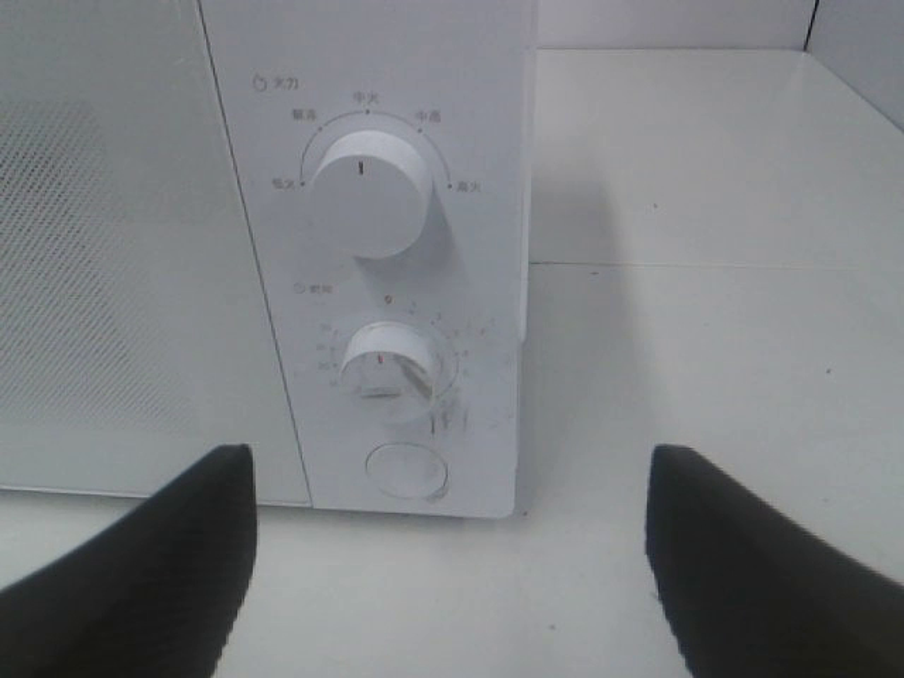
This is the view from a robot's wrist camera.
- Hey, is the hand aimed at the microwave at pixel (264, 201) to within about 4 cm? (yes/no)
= no
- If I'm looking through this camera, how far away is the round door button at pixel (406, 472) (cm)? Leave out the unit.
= 31
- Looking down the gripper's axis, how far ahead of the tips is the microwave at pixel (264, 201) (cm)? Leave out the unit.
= 14
